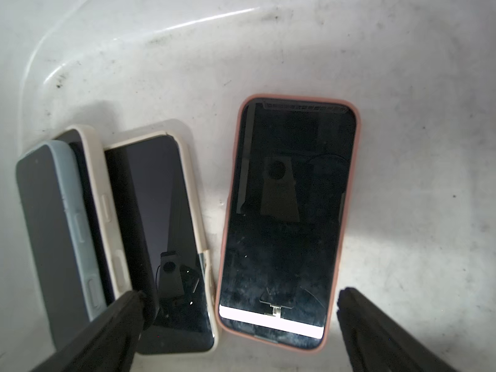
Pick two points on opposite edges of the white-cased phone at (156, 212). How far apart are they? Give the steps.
Actual size ≈ 14.9 cm
Edge pixels: (144, 135), (180, 353)
Size in the image = sqrt((180 - 144)^2 + (353 - 135)^2) = 221 px
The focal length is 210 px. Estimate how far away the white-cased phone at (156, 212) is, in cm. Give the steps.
Distance = focal length * actual size / size in the image = 210 * 14.9 / 221 = 14.2 cm
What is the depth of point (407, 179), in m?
0.124
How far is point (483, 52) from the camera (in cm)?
11.4
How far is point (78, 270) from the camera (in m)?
0.134
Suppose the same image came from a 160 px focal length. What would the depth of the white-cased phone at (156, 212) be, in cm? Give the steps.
Distance = focal length * actual size / size in the image = 160 * 14.9 / 221 = 10.8 cm
